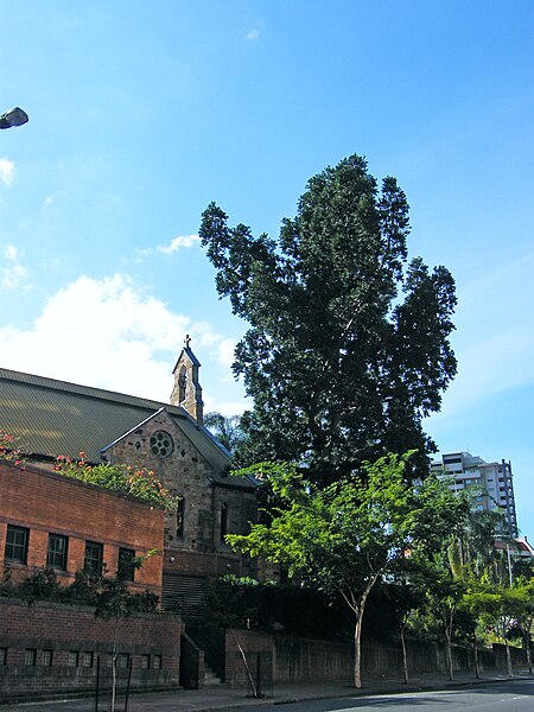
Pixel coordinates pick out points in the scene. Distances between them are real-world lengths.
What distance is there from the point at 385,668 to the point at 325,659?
5.05 meters

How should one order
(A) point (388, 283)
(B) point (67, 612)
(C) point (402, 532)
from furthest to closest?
1. (A) point (388, 283)
2. (C) point (402, 532)
3. (B) point (67, 612)

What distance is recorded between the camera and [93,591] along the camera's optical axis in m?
20.5

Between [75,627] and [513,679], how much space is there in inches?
1031

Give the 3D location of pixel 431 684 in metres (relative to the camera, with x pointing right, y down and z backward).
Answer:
(6.70, 13.38, -29.94)

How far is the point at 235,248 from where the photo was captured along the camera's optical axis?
39.4 meters

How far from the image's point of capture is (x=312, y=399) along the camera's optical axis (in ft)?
119

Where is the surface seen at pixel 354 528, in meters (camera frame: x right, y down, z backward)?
(3.04, 6.01, -25.58)

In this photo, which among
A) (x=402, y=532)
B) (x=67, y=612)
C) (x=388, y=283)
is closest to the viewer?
(x=67, y=612)

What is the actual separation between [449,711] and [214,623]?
11727 millimetres

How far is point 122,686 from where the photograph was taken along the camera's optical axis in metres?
20.2

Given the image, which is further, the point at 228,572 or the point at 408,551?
the point at 228,572

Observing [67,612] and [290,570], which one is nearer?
[67,612]

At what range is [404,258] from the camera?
3888 centimetres

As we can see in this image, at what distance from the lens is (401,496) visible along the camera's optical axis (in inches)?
1050

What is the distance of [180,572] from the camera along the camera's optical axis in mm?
35188

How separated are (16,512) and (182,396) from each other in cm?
3096

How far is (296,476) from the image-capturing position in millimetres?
29062

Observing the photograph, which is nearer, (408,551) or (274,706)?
(274,706)

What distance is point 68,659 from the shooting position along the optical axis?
1869 centimetres

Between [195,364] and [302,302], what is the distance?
49.4 feet

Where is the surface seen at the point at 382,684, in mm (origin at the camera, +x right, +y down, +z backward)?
(4508, 12783, -28609)

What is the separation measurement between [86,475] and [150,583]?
4.03 meters
